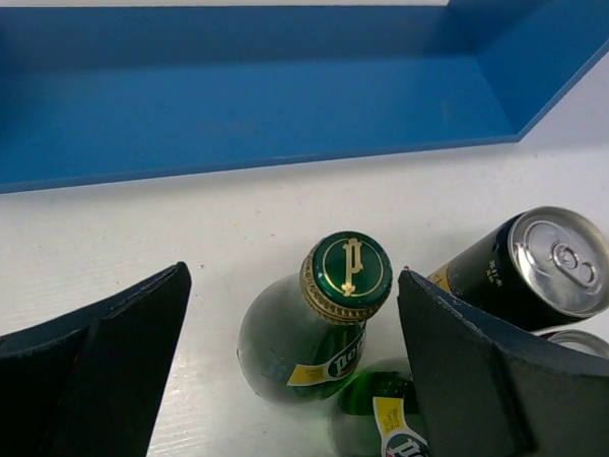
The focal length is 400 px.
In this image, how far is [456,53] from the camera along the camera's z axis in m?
0.44

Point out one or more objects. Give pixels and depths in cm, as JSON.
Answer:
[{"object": "green bottle", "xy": [312, 334], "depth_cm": 15.1}]

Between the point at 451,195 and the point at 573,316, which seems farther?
the point at 451,195

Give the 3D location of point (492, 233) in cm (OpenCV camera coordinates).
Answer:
(9.7, 0.2, 20.2)

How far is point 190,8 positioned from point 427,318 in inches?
16.52

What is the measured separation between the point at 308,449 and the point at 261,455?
31 millimetres

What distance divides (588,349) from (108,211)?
32.1 centimetres

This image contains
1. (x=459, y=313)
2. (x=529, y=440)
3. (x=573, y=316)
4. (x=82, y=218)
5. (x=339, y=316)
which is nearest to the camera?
(x=529, y=440)

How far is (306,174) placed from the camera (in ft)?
1.16

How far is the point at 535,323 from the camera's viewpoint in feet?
0.60

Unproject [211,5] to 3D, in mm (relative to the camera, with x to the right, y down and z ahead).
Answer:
(-99, -239, 424)

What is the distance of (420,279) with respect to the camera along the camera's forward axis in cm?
12.9

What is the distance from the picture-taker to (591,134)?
436 mm

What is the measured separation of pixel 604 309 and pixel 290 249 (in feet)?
0.68

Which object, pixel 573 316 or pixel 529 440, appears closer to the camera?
pixel 529 440

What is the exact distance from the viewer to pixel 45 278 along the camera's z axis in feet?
0.93

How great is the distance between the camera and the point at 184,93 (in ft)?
1.18

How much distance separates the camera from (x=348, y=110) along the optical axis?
1.253 feet
